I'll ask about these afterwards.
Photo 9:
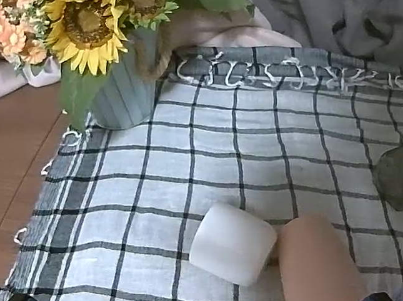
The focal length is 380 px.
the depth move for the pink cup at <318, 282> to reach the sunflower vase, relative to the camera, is farther
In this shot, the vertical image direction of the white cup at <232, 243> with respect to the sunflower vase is down.
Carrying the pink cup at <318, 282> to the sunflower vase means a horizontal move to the left in the frame.
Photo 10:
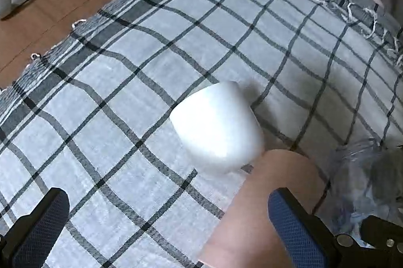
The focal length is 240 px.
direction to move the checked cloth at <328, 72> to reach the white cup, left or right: left
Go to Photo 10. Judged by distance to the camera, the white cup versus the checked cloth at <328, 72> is closer.
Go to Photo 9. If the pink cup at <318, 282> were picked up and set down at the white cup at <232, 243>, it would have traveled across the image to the left.
